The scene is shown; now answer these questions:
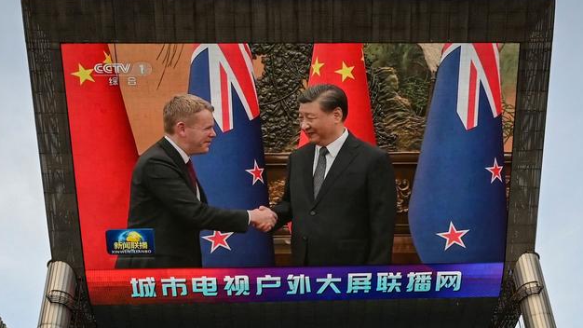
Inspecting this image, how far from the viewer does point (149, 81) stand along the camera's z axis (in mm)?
26469

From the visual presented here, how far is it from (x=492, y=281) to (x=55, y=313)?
1643 centimetres

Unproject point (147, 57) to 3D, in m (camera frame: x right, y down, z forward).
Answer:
(-5.11, -3.79, 26.39)

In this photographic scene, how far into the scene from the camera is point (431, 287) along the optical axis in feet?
93.3

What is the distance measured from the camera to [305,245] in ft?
89.5

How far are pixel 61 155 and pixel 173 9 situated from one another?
21.9 ft

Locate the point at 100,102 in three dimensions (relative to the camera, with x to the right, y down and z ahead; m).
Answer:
(-6.85, -2.18, 26.57)

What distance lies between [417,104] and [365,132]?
2.16 m

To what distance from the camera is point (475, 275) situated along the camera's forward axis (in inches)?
1119

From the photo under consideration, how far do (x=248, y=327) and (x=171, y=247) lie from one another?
497cm

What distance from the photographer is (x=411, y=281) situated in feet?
92.7

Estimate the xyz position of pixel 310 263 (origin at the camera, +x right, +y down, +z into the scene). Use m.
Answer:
(0.71, 3.69, 27.58)

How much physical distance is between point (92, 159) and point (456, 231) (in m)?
13.8

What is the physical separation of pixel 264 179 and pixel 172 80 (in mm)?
4927

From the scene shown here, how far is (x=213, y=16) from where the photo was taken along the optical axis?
26395 mm

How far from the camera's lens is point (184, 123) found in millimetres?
26638

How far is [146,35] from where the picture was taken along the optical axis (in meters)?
26.3

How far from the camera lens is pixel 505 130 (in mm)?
27594
